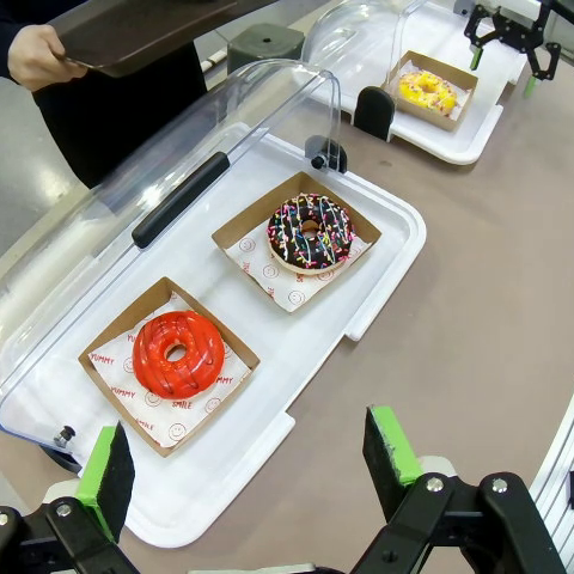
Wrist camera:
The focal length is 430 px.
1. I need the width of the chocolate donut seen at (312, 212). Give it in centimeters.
about 9.3 cm
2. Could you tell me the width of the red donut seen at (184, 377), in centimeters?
about 9.0 cm
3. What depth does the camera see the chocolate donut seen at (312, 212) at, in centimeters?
about 46.2 cm
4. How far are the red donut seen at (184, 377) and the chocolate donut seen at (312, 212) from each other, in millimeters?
about 222 mm
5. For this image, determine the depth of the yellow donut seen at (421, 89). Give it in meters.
about 0.560 m
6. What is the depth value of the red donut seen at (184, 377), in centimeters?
about 39.8 cm
